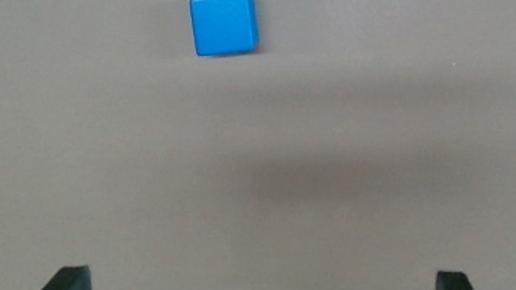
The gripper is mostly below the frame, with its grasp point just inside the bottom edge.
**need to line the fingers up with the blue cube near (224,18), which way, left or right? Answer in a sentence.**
The lateral correction needed for the blue cube near (224,18) is to the left.

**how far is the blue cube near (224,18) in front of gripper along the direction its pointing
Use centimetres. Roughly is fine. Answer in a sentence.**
Measured along the approach axis, the fingertips are short of the blue cube near (224,18) by 34cm.

